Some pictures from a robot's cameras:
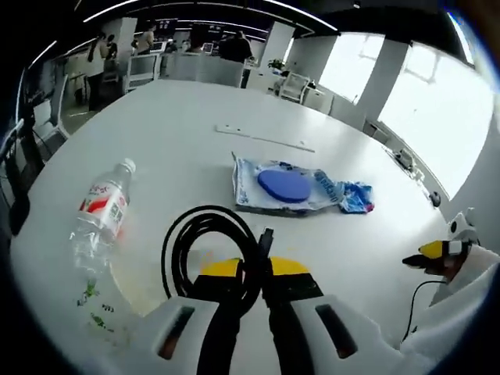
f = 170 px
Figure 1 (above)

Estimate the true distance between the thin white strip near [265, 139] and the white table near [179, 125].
0.229 m
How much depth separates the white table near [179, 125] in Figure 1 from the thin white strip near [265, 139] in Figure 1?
0.058 m
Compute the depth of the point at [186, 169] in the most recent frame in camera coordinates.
0.268 m
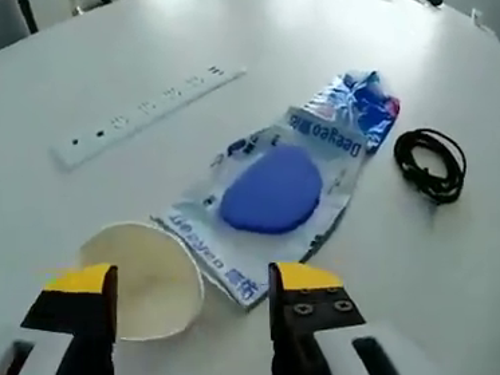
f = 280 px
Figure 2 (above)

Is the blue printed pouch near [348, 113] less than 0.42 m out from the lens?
Yes
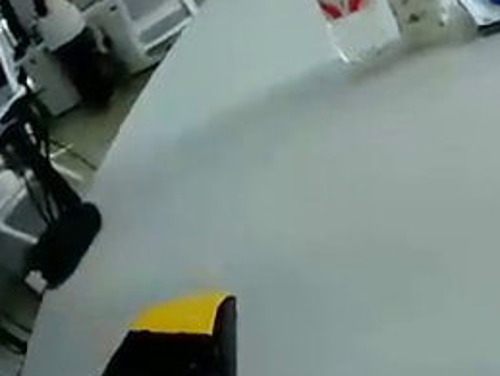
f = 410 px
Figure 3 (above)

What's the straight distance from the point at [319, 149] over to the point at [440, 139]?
0.101 m
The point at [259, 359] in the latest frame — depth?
0.227 m
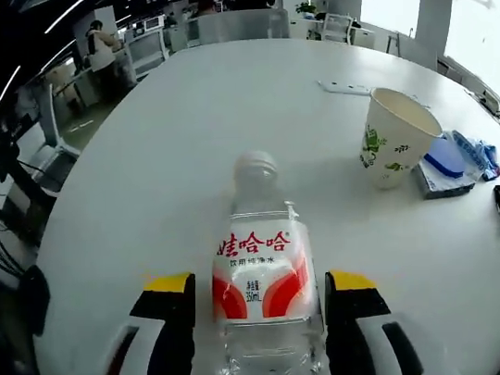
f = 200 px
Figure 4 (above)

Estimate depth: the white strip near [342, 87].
0.301 m
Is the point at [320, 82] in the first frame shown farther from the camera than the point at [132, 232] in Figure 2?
Yes
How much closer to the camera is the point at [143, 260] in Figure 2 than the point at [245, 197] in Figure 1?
0.100 m
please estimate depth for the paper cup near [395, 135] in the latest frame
0.112 m
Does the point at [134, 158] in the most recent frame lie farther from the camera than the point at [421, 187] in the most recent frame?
Yes
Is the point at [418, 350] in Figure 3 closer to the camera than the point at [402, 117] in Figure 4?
No
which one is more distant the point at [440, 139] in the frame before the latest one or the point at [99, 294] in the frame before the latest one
The point at [99, 294] in the frame before the latest one
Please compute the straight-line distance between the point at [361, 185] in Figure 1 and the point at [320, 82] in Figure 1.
4.447 m
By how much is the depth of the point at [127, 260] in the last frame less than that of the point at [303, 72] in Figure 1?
4.045 m
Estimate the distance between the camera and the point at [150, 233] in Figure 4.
0.155 m
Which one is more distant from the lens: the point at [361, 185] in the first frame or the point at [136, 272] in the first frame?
The point at [361, 185] in the first frame
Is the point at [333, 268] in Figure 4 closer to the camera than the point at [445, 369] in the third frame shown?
Yes
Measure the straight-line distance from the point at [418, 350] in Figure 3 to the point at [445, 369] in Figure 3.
0.018 m
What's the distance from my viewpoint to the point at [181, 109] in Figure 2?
0.338 m
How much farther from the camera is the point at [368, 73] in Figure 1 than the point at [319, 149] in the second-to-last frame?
1.710 m
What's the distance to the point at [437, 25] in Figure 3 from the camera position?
0.350 m
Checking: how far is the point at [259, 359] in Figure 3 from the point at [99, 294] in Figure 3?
0.183 m
